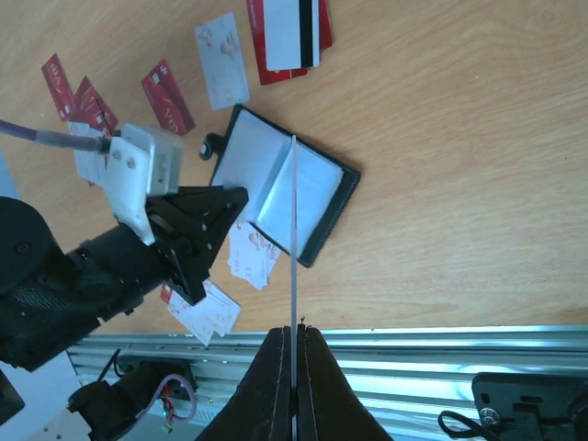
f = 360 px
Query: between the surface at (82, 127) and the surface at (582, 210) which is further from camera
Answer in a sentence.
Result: The more distant is the surface at (82, 127).
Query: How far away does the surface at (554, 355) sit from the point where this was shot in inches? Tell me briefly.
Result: Somewhere near 11.5 inches.
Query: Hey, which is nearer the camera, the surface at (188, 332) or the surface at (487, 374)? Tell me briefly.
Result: Looks like the surface at (487, 374).
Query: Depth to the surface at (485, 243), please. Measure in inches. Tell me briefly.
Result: 11.5 inches from the camera.
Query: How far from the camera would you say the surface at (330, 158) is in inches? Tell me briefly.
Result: Roughly 13.0 inches.
